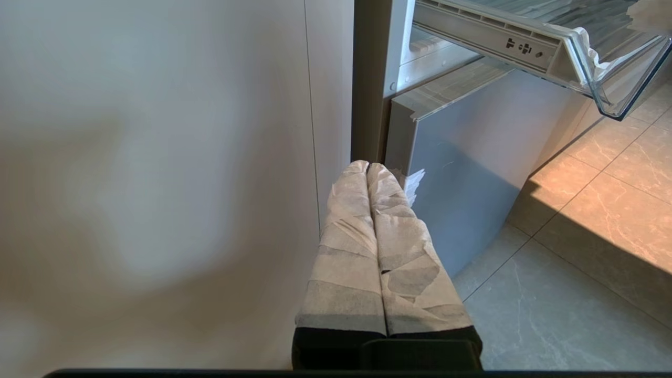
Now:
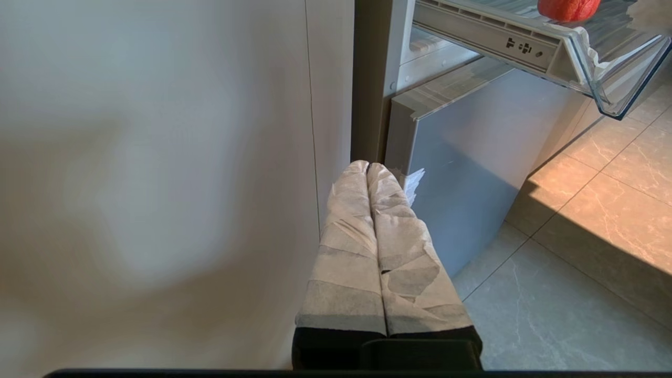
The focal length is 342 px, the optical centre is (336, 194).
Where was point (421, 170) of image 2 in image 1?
[421, 170]
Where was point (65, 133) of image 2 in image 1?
[65, 135]
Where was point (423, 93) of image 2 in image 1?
[424, 93]
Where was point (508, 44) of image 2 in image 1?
[508, 44]
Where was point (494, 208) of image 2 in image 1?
[495, 208]
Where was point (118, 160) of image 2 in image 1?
[118, 162]
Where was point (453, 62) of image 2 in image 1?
[454, 62]
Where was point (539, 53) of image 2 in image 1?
[540, 54]
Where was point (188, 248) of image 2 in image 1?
[188, 249]
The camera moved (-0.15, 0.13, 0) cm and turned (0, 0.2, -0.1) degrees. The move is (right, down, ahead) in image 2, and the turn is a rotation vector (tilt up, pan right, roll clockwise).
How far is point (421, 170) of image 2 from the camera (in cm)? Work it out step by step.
In image 1: (421, 170)
Lens distortion: small
Corrected for the turn = (421, 170) rotated by (0, -0.2, 0.1) degrees = (420, 170)
Shift in x = 420 - 421 = -1 px, too small to triangulate
Estimated depth: about 49.7 cm
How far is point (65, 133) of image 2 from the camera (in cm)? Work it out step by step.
In image 1: (65, 135)
Lens distortion: small
Corrected for the turn = (65, 135) rotated by (0, -0.2, 0.1) degrees = (63, 134)
Shift in x = 63 - 65 = -2 px, too small to triangulate
Estimated depth: about 24.0 cm
